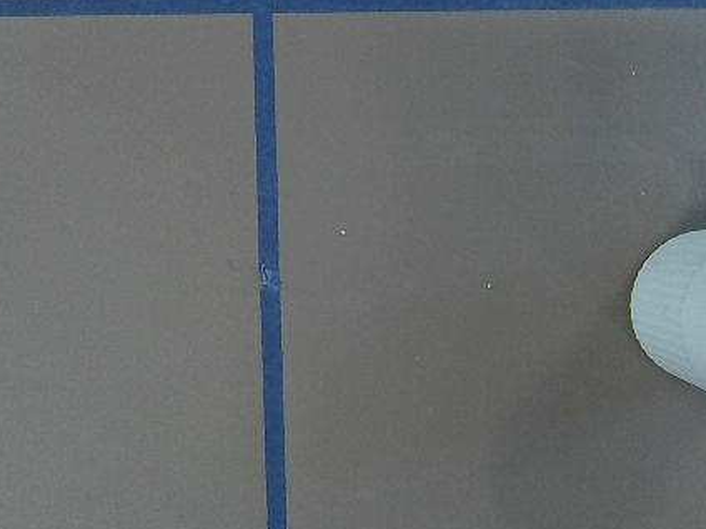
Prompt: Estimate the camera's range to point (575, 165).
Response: 39.2 centimeters

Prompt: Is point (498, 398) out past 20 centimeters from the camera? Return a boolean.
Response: true

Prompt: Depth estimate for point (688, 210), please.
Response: 39.8 centimeters

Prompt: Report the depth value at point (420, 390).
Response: 39.0 centimeters

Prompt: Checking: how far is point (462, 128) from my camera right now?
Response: 38.5 centimeters

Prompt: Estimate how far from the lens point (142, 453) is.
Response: 37.8 centimeters

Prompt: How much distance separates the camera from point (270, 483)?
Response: 38.5 centimeters

